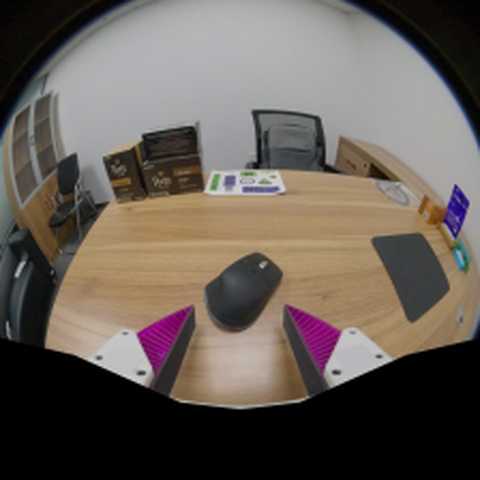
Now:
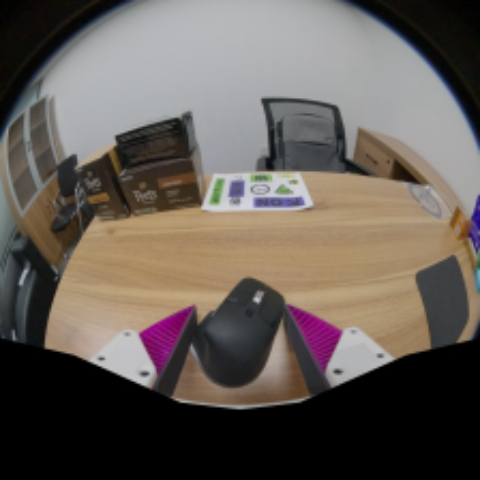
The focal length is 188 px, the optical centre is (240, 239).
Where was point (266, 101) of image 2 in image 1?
[256, 113]
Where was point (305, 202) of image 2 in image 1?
[280, 189]
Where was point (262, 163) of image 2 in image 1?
[250, 166]
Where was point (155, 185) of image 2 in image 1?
[170, 173]
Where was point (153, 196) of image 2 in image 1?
[167, 182]
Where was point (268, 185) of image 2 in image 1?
[254, 178]
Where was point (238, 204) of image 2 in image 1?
[231, 190]
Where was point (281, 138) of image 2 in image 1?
[267, 145]
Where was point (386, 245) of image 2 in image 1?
[344, 218]
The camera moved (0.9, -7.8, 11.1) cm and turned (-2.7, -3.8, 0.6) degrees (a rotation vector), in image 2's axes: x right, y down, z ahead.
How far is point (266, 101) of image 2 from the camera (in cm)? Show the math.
In image 1: (256, 113)
Lens distortion: too large to triangulate
Estimated depth ≈ 70.0 cm
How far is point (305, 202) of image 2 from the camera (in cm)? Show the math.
In image 1: (280, 189)
Lens distortion: small
With the camera's turn undone = (280, 189) rotated by (2.7, 3.8, -0.6) degrees = (293, 178)
Parallax in y = 178 - 202 = -24 px
Pixels from centre = 178 - 239 = -61 px
Depth = (focal length * move down - pixels from centre * move ahead) / parallax = (188 * (-7.8) - (-61) * 11.1) / (-24) = (-1466.4 - (-677.1)) / (-24) = -789.3 / (-24) = 32.9 cm
